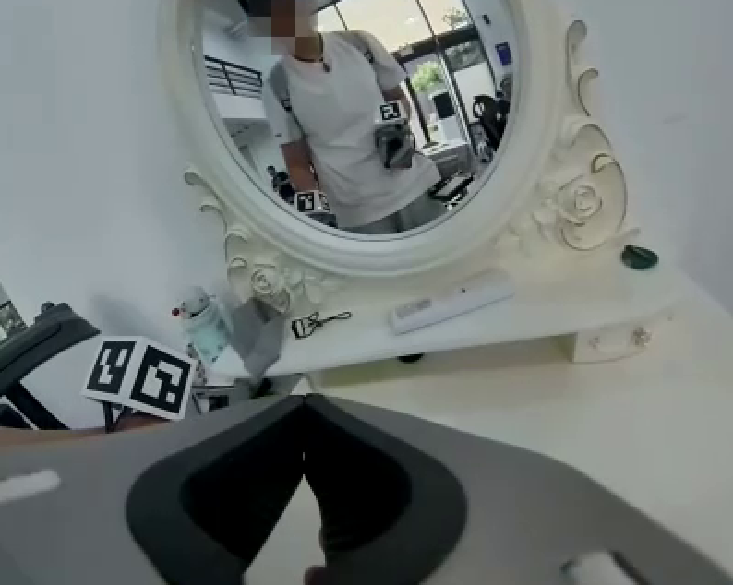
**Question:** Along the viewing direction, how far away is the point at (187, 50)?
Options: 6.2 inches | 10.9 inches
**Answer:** 10.9 inches

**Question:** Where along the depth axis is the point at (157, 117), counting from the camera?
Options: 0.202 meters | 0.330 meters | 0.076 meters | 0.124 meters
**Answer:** 0.330 meters

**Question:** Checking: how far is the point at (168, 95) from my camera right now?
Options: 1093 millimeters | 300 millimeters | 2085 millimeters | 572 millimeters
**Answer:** 300 millimeters

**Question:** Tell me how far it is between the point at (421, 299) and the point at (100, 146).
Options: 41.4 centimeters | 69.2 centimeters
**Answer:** 69.2 centimeters

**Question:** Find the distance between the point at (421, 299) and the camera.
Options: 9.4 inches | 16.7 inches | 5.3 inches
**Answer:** 16.7 inches

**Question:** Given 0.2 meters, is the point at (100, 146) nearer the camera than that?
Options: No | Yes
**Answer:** No

